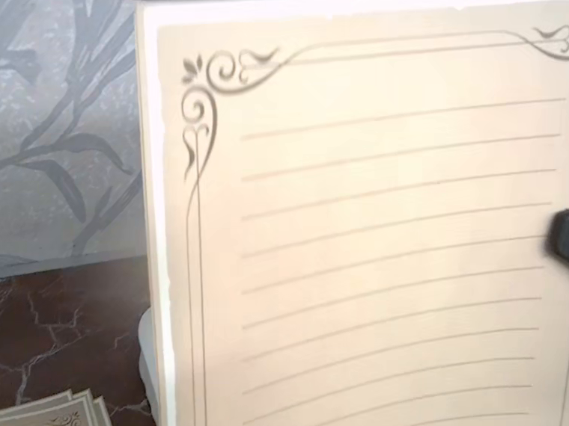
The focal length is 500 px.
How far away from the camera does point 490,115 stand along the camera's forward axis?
0.653 feet

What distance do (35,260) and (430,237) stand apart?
60.8 cm

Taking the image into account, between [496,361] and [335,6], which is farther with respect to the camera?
[496,361]

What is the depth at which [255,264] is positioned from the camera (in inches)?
6.87

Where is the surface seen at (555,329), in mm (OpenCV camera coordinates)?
(102, 43, 235)

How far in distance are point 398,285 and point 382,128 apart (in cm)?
5.8

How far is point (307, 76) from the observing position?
0.16 m

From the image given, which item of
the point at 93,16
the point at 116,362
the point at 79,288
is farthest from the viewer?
the point at 79,288

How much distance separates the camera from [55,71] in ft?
1.75

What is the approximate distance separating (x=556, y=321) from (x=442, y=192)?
2.95 inches

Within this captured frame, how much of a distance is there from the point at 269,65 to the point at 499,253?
0.12 metres

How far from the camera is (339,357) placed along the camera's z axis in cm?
20.3

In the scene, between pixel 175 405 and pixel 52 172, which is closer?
pixel 175 405

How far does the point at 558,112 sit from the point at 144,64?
0.15m

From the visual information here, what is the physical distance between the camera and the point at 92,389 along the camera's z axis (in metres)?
0.54

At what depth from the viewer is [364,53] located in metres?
0.17

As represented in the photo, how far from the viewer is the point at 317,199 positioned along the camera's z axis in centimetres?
18.0

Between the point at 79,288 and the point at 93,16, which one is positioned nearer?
the point at 93,16

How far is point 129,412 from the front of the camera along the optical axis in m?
0.54

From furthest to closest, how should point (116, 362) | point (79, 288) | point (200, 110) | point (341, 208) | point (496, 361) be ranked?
1. point (79, 288)
2. point (116, 362)
3. point (496, 361)
4. point (341, 208)
5. point (200, 110)

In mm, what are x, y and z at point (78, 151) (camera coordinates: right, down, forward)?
(-267, -75, 613)

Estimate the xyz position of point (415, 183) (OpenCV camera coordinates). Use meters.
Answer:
(0.043, -0.010, 0.196)
